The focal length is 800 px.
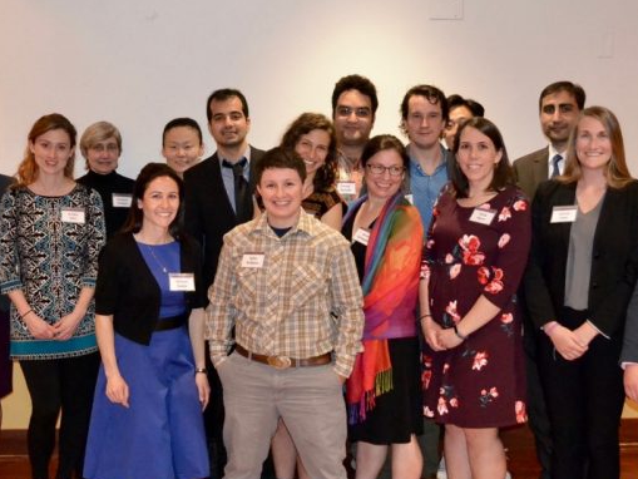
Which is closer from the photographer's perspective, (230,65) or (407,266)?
(407,266)

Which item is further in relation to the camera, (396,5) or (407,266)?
(396,5)

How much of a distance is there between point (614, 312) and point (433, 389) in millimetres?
716

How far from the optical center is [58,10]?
4432mm

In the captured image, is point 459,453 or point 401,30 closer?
point 459,453

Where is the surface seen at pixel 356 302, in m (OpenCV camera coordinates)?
(0.13, 0.23, 2.83)

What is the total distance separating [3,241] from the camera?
326cm

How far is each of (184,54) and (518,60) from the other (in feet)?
6.37

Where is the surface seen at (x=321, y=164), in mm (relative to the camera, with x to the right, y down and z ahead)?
(10, -314, 3381)

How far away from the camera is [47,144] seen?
3300 millimetres

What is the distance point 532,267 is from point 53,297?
6.35 feet

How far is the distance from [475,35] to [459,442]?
256 cm

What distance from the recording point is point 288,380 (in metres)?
2.81

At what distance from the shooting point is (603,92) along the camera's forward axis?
4837 mm

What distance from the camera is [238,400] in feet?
9.42

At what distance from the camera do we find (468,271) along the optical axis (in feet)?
9.71

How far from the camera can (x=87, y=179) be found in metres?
3.88

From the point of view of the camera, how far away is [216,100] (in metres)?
3.65

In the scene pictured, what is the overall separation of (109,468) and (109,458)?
4 cm

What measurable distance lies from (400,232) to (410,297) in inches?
9.9

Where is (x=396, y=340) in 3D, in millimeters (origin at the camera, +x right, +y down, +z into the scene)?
(297, 386, 3049)
